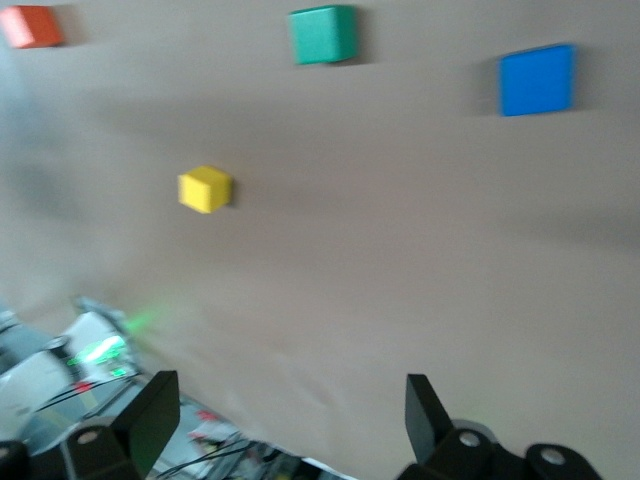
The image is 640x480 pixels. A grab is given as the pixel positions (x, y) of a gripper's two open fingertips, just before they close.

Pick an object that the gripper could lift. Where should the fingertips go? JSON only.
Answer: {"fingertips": [[489, 86], [587, 69]]}

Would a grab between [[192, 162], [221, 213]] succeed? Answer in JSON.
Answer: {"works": true}

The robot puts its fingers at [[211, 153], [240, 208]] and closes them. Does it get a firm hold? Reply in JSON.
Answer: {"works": false, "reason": "slips"}

